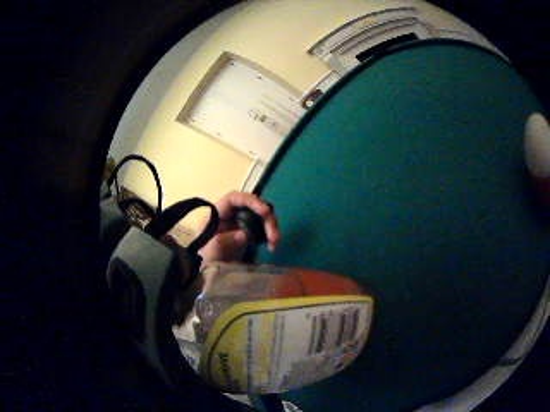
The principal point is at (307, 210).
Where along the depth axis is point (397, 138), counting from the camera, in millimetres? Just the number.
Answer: 114
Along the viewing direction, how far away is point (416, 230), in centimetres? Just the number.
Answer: 7
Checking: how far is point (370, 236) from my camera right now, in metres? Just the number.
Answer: 0.10
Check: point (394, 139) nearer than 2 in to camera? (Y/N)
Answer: N
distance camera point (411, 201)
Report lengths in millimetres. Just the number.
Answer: 84
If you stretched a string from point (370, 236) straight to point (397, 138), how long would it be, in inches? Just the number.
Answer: 5
